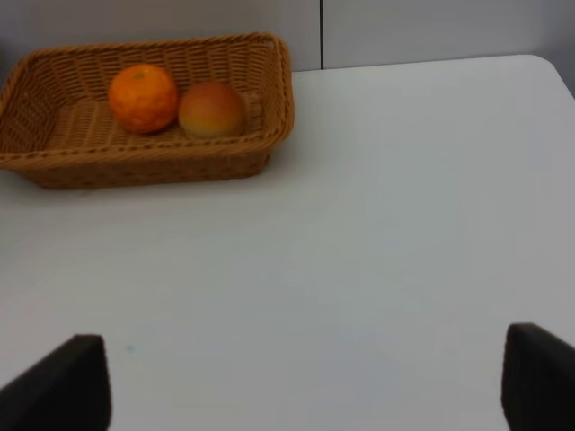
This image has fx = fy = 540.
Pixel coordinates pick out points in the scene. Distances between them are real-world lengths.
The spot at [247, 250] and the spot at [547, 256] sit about 25.7 centimetres from each other.
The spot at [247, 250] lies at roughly 49.0 centimetres from the camera.
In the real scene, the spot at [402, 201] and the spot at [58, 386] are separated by 45.0 centimetres, point to point.
